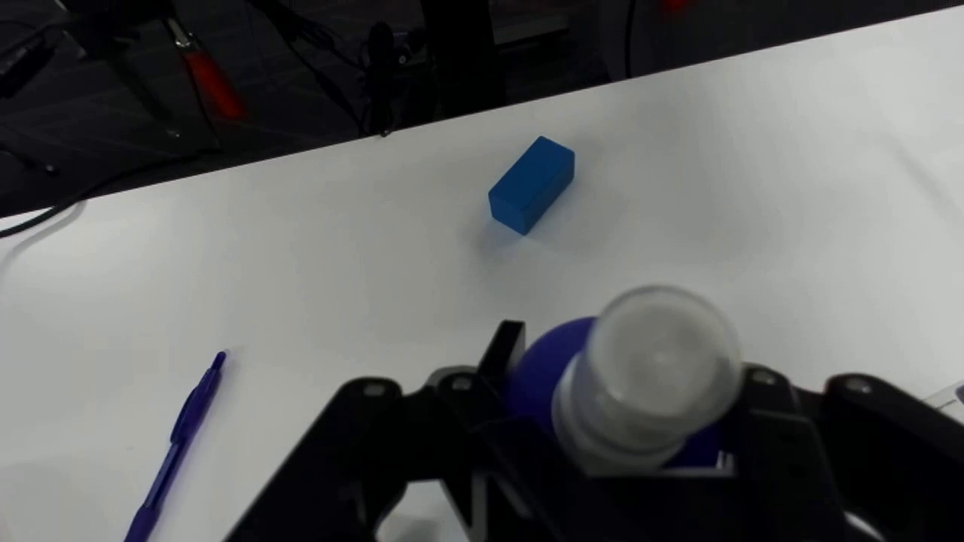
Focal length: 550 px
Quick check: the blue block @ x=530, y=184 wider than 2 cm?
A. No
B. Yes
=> B
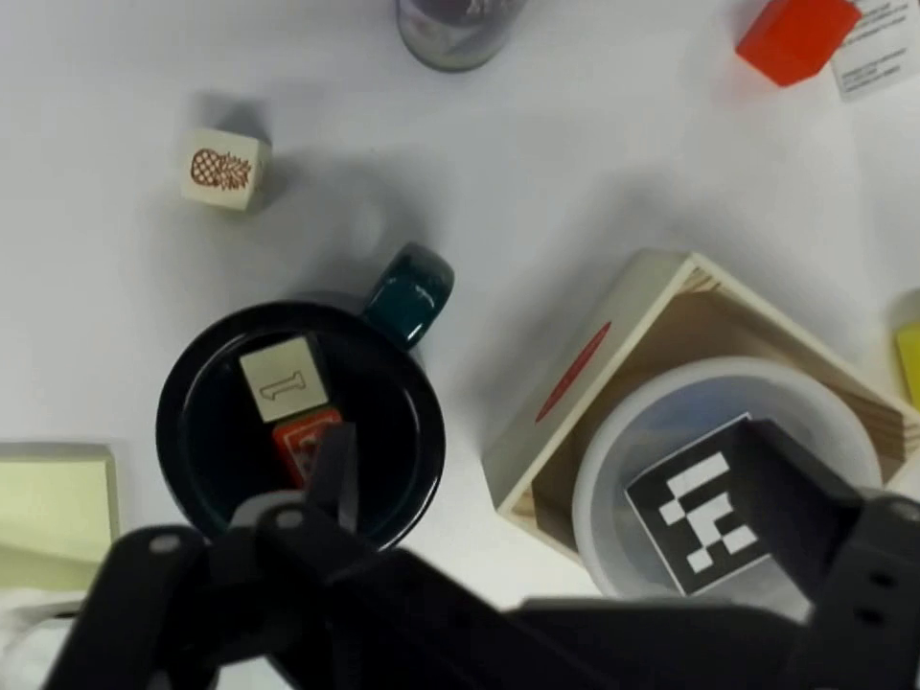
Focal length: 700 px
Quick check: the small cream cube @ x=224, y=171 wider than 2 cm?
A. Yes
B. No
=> A
